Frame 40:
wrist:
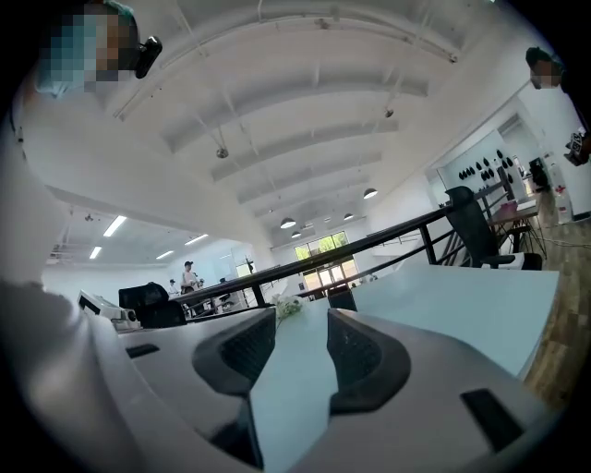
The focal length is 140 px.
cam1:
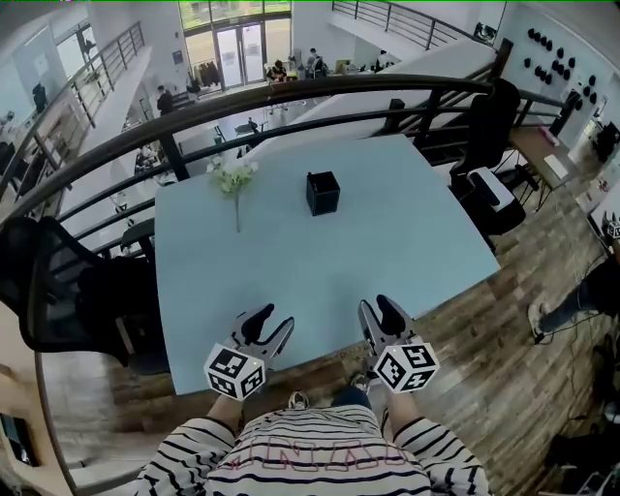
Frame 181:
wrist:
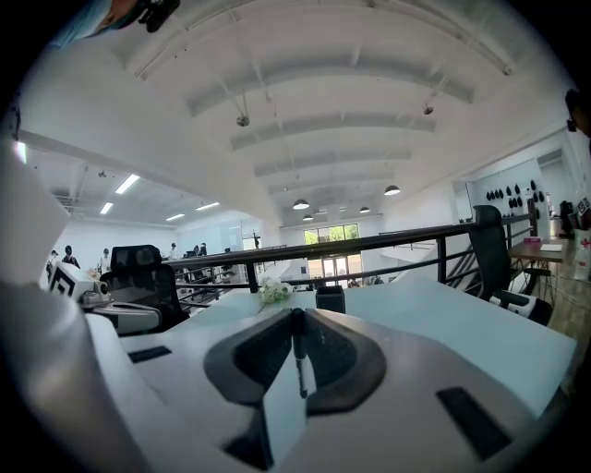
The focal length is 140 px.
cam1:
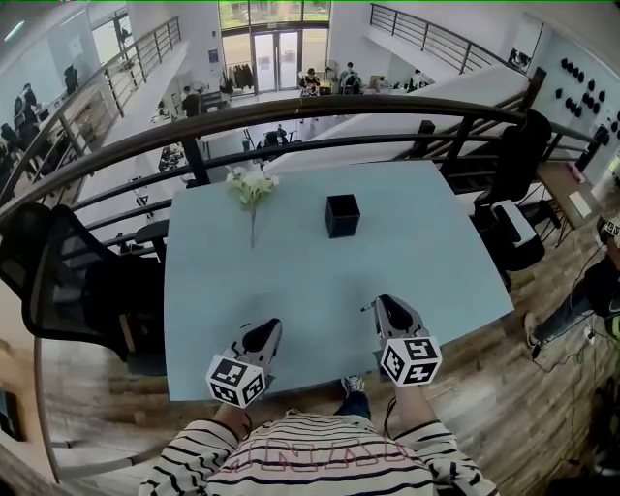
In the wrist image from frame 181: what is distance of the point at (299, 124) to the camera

The point at (299, 124) has a depth from the camera of 2.92 m.

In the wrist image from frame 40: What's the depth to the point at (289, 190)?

Looking through the camera, the point at (289, 190) is about 5.23 m away.

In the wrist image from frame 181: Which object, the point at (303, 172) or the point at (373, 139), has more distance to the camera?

Looking at the point at (303, 172) and the point at (373, 139), the one further back is the point at (303, 172).

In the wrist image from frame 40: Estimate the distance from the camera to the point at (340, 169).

The estimated depth of the point at (340, 169) from the camera is 4.70 m.

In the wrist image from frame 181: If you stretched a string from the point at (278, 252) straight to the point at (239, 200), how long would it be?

The actual distance between the point at (278, 252) and the point at (239, 200) is close to 3.59 m.

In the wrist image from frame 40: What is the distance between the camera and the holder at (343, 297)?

The scene depth at the holder at (343, 297) is 0.46 m.

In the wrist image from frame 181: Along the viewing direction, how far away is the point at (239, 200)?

The camera sees the point at (239, 200) at a depth of 3.88 m.

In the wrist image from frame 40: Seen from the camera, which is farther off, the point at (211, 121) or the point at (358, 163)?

Comparing how far the point at (211, 121) and the point at (358, 163) are from the camera, the farther is the point at (358, 163).

